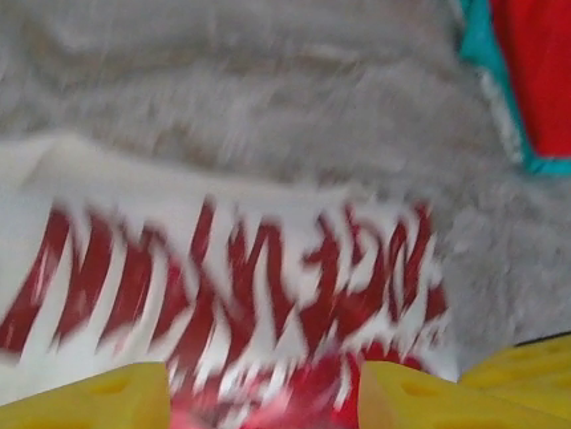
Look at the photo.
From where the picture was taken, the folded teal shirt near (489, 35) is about 0.410 metres away.
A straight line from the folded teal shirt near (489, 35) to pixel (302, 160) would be 0.223 metres long.
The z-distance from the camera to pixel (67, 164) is 0.206 metres.
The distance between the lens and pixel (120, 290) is 0.156 metres.
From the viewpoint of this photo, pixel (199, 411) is 0.168 metres away.
